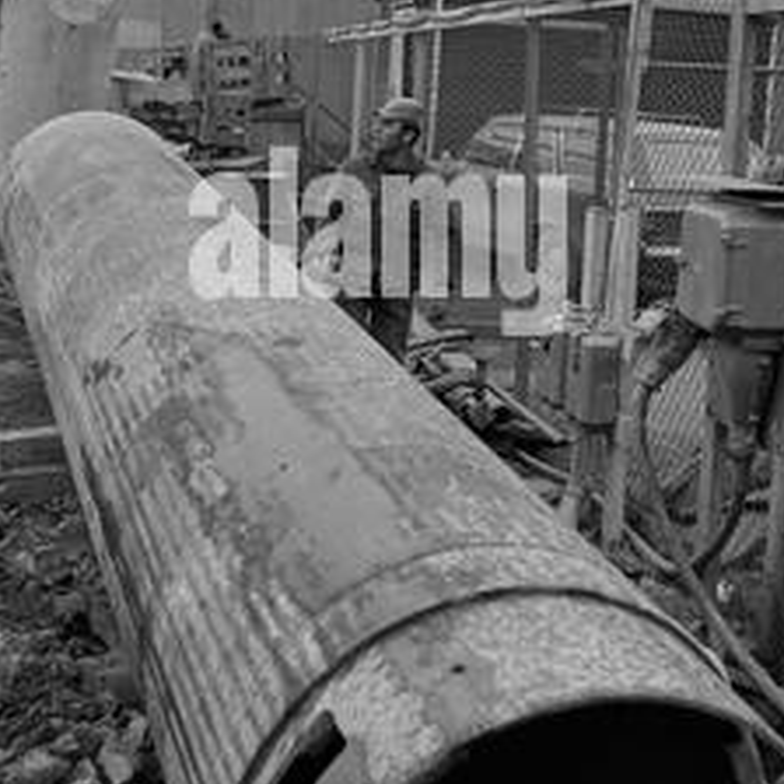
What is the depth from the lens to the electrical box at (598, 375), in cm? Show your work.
Edges: (597, 331), (591, 430)
Real size parallel to the image plane ≈ 32.9 cm
Apparent size = √((597 - 591)² + (430 - 331)²) = 99 px
Focal length ≈ 1520 px
Depth = focal length × real size / apparent size = 1520 × 32.9 / 99 = 505.1 cm
